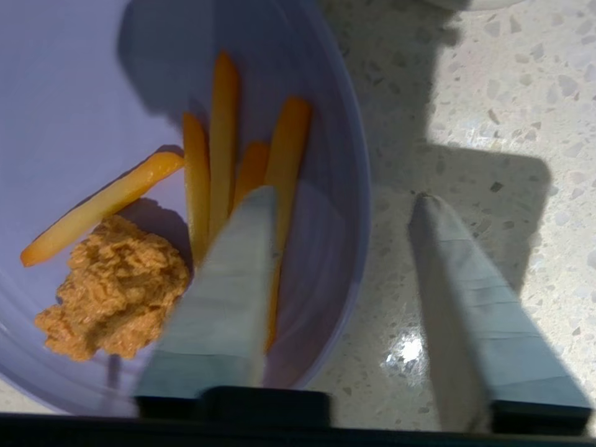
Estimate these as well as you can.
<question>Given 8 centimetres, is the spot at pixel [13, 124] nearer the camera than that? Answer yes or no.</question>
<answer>No.</answer>
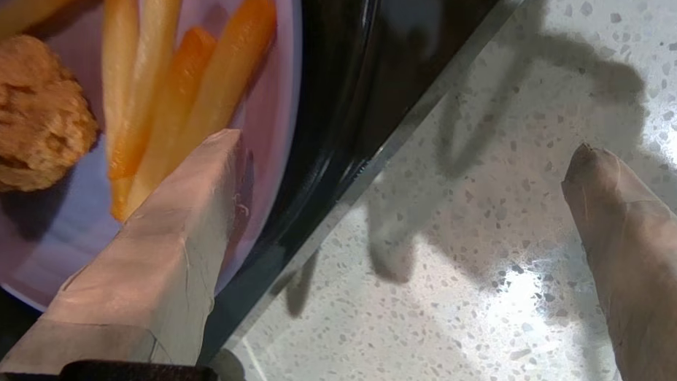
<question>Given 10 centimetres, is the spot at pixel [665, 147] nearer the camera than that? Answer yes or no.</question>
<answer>No.</answer>
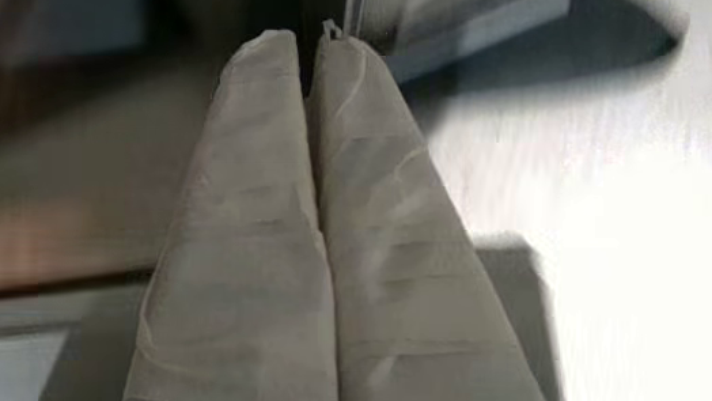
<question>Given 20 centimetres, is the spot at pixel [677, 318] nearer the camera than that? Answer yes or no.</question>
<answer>No.</answer>
